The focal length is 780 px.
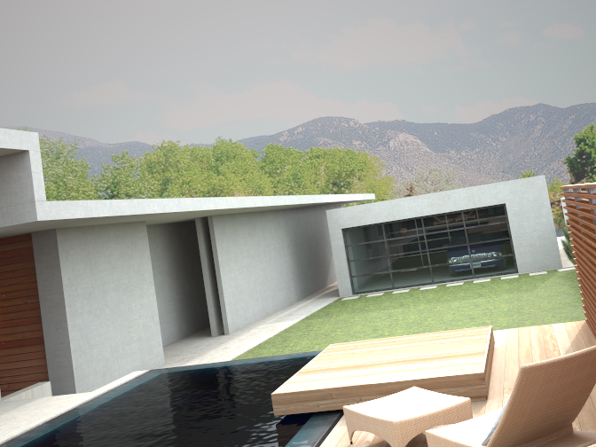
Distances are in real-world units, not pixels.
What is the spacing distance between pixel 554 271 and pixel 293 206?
25.6ft

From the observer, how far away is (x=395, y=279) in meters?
24.9

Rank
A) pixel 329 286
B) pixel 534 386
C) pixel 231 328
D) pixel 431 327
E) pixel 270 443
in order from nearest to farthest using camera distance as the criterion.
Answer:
1. pixel 534 386
2. pixel 270 443
3. pixel 431 327
4. pixel 231 328
5. pixel 329 286

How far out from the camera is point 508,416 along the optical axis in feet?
15.3

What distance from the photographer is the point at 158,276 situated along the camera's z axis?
781 inches

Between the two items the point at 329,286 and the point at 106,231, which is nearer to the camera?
the point at 106,231

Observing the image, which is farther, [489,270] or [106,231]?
[489,270]

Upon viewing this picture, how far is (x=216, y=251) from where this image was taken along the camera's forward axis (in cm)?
1987

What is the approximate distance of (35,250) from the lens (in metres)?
13.2

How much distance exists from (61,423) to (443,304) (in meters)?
11.9

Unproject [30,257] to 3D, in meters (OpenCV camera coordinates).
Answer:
(-4.58, 0.58, 13.54)

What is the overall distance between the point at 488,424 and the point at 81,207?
7310 millimetres

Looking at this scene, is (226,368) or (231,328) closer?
(226,368)

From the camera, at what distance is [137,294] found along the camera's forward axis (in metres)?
15.6

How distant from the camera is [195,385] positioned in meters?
10.2

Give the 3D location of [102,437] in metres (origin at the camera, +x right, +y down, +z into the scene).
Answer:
(-1.96, 2.13, 8.12)

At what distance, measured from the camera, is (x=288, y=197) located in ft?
70.1

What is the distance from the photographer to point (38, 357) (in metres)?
13.6

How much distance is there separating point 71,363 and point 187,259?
869cm

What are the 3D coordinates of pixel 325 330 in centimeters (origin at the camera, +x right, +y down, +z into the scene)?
(63, 237, 1794)

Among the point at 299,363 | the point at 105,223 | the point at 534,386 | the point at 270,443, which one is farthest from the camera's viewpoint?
the point at 105,223

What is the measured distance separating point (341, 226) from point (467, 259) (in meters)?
4.04

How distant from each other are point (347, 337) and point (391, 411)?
33.5ft
